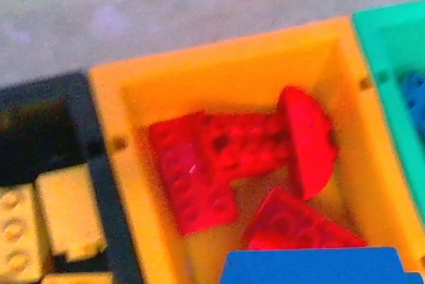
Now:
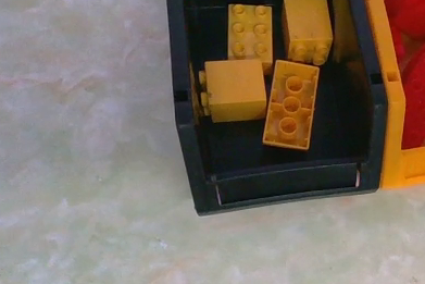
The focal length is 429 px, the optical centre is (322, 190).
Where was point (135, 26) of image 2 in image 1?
out of view
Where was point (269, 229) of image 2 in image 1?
out of view
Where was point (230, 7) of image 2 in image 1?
out of view
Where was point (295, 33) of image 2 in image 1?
[60, 236]
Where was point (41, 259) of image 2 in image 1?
out of view
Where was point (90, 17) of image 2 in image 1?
out of view
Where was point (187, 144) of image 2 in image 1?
out of view
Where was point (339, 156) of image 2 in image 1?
out of view
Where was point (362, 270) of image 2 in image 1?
out of view
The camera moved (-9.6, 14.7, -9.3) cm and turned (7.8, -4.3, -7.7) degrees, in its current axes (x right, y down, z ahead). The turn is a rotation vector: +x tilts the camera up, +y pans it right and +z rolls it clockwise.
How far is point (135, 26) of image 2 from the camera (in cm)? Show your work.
Same point in image 1: out of view, so can't triangulate
Depth by eye ≈ 32.3 cm
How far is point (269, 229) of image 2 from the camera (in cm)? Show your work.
Same point in image 1: out of view, so can't triangulate
Depth by eye ≈ 30.1 cm
